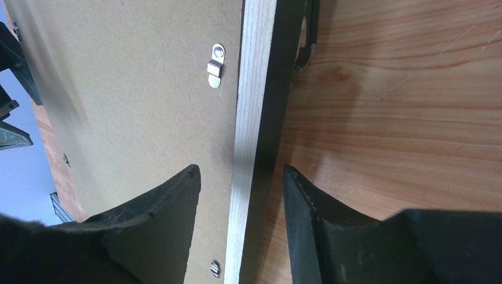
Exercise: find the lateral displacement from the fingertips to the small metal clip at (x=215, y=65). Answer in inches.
0.5 inches to the left
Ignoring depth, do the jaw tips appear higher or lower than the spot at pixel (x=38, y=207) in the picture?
Higher
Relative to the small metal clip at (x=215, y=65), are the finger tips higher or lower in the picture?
Lower
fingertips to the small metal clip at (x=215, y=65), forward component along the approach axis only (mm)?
Roughly 35 millimeters
